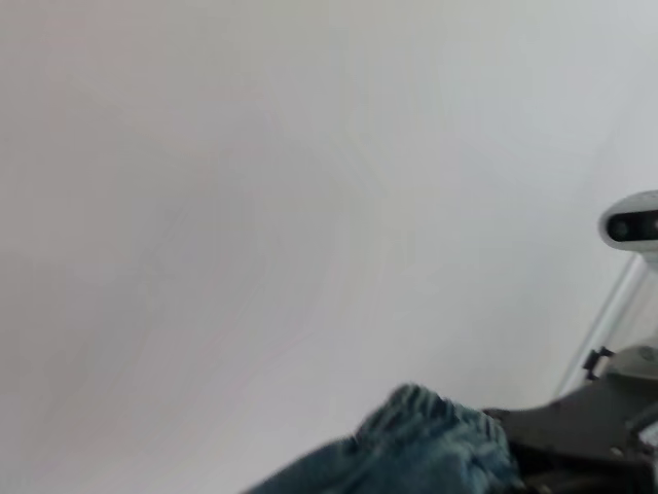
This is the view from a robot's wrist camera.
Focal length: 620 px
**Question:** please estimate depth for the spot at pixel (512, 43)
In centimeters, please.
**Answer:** 53.5 centimeters

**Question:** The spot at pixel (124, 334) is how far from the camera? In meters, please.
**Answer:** 0.406 meters

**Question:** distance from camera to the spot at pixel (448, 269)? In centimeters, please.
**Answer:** 61.2 centimeters

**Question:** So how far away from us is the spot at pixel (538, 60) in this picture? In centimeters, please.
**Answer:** 56.3 centimeters

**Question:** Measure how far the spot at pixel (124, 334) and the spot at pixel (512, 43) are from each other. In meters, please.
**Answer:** 0.390 meters

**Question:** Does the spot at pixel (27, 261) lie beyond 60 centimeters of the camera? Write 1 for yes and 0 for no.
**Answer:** 0

